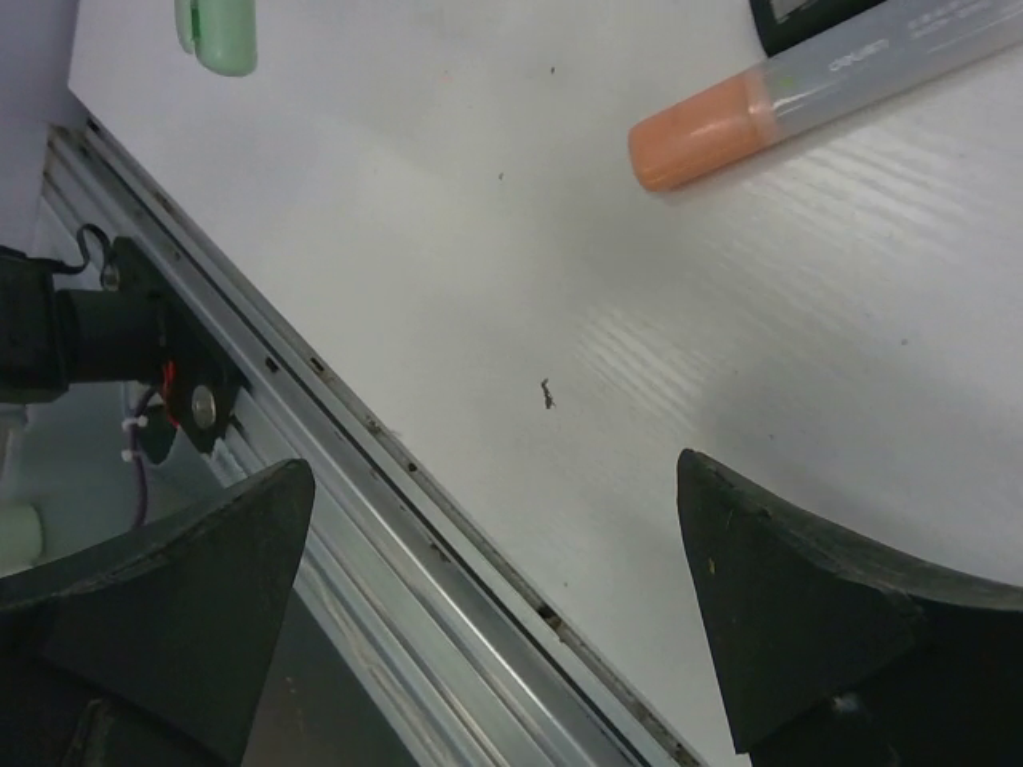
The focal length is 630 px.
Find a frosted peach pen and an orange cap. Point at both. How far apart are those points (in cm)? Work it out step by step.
Frosted peach pen: pixel (900, 43), depth: about 16.1 cm
Orange cap: pixel (726, 123), depth: about 18.8 cm
Offset in the image plane: about 3.7 cm
Depth offset = 18.8 - 16.1 = 2.7 cm
Total distance = sqrt(offset in the image plane^2 + depth offset^2) = sqrt(3.7^2 + 2.7^2) = 4.6 cm
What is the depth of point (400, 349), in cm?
30.6
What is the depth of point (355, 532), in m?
0.334
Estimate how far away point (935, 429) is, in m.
0.171
